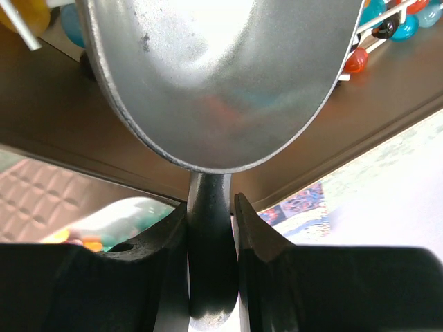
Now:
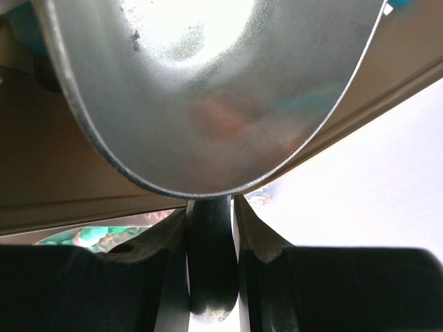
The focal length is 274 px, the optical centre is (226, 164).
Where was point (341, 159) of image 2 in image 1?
[410, 182]
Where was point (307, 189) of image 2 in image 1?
[371, 218]
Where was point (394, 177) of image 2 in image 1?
out of view
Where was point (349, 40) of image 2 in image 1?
moved
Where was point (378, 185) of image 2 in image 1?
out of view
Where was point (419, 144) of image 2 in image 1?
out of view
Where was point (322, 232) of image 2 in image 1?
hidden
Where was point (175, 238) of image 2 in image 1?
on the gripper
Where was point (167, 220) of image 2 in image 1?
on the gripper
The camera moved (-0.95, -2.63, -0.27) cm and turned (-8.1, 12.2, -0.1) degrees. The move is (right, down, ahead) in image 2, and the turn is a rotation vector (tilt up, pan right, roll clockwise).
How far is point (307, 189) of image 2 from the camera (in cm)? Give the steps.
Match in image 1: (371, 218)
Lens distortion: small
Corrected for the turn = (371, 218) rotated by (8.1, -12.2, 0.1) degrees = (301, 176)
Shift in y = 176 - 189 = -13 px
Pixels from centre = 176 - 164 = 12 px
Depth = (focal length × move down - pixels from centre × move ahead) / shift = (274 × (-2.63) - 12 × (-0.27)) / (-13) = (-720.62 - (-3.24)) / (-13) = -717.38 / (-13) = 55.2 cm
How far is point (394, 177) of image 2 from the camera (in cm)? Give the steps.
Match in image 1: out of view, so can't triangulate
Depth ≈ 42.2 cm
